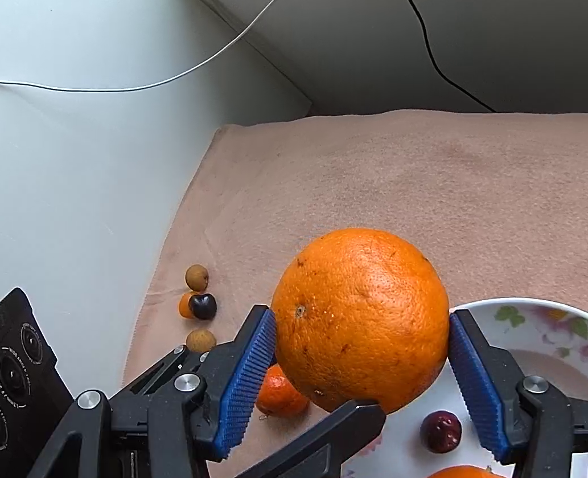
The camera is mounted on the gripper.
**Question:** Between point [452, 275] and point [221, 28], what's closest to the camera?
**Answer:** point [452, 275]

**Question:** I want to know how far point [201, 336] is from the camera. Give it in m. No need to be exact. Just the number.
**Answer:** 0.31

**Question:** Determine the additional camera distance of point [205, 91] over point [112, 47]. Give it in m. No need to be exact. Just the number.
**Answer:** 0.10

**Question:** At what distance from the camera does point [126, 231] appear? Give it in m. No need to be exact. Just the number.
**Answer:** 0.40

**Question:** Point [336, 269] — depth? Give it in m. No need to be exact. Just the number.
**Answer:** 0.11

